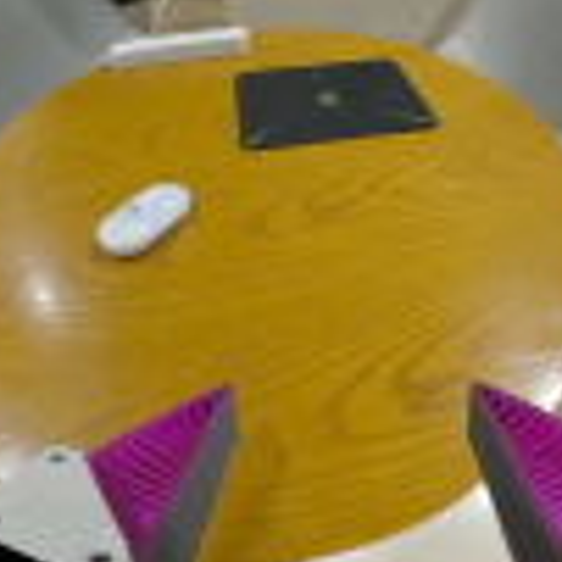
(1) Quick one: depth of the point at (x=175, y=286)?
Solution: 0.426m
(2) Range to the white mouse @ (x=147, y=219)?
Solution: 0.454m
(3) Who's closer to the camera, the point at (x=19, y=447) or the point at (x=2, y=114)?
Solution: The point at (x=19, y=447)
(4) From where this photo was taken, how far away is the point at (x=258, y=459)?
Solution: 0.322m
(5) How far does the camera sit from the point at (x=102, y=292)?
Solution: 0.428m
